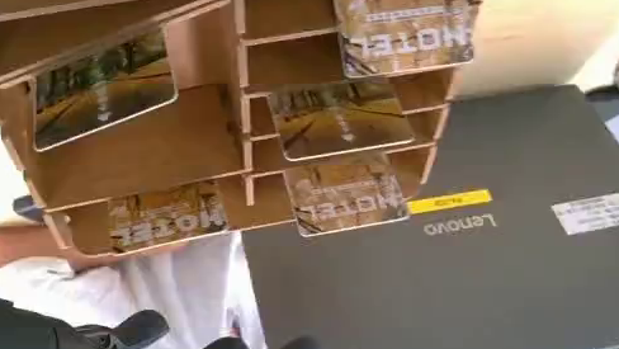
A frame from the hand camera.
Question: Estimate how far from the lens the card located at 112,85 is. Use cm. Reply in plain English.
Answer: The card located at 112,85 lies at roughly 20.0cm from the camera.

Question: I need the length of the card located at 112,85. Use cm. Reply in plain English.
Answer: Measured along its longest side, the card located at 112,85 is about 5.3cm.

